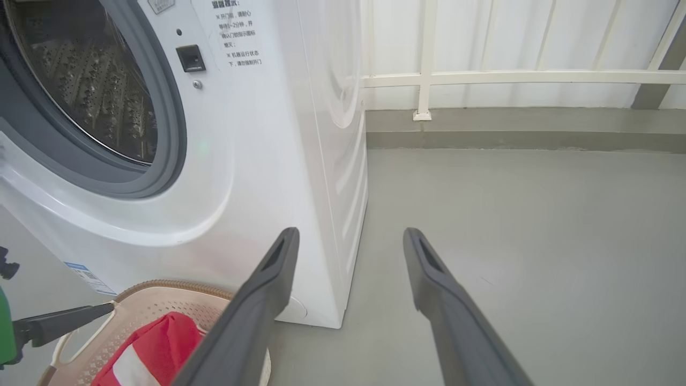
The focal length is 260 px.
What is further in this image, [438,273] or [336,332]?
[336,332]

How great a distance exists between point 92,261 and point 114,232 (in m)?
0.143

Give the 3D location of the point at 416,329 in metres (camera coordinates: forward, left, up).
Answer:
(0.469, -0.136, -0.249)

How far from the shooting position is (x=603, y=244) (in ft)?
1.845

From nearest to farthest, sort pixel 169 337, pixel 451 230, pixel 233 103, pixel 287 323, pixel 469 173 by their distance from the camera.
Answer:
pixel 233 103
pixel 169 337
pixel 287 323
pixel 451 230
pixel 469 173

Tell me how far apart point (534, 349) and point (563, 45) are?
1026 millimetres

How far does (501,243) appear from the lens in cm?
60.5

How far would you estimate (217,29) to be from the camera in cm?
19.9

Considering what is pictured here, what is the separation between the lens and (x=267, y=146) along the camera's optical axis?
0.836 feet

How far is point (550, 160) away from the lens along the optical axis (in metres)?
0.861

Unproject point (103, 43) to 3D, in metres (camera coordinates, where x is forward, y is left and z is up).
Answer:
(0.503, 0.476, 0.298)

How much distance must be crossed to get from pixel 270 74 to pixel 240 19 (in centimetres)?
4.2

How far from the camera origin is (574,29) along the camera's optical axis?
33.81 inches

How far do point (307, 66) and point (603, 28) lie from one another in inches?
46.55

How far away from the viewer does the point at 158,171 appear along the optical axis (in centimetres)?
32.8

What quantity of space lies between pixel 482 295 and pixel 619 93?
3.752 ft

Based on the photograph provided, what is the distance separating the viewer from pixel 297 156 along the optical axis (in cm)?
25.5

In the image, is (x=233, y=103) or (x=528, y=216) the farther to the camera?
(x=528, y=216)

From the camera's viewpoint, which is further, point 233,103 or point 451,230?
point 451,230

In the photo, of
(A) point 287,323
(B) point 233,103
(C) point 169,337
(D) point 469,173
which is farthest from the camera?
(D) point 469,173

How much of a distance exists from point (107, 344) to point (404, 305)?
51.5 centimetres

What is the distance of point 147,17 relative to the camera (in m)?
0.221

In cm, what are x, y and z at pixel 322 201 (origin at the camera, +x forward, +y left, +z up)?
(31.4, 2.2, -1.1)
